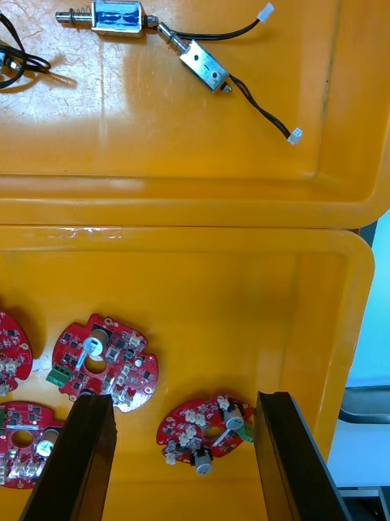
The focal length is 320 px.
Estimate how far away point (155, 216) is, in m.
0.174
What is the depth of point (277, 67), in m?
0.211
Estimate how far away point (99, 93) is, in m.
0.211
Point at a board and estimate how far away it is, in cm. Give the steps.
Position in the image: (204, 431)
Endpoints: (166, 460), (242, 402)
Size in pixels = √((242 - 166)² + (460 - 402)²) = 96 px
Actual size ≈ 9.1 cm
Depth = focal length · actual size / size in pixels = 320 · 9.1 / 96 = 30.3 cm
